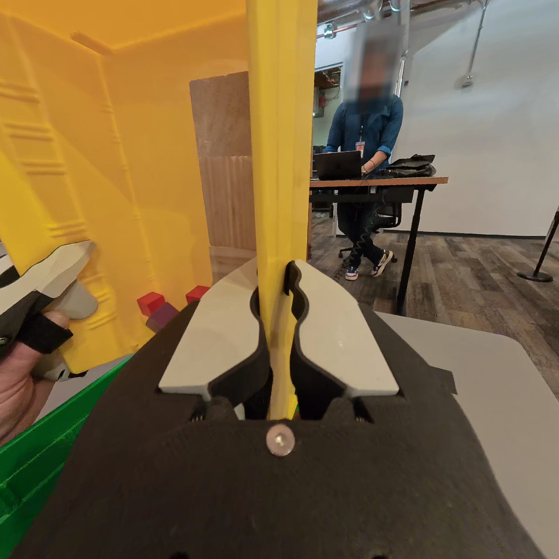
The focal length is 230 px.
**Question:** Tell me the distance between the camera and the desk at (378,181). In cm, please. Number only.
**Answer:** 135

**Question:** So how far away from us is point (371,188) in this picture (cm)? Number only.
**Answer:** 148

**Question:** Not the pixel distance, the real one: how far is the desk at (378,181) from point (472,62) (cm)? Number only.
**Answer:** 342

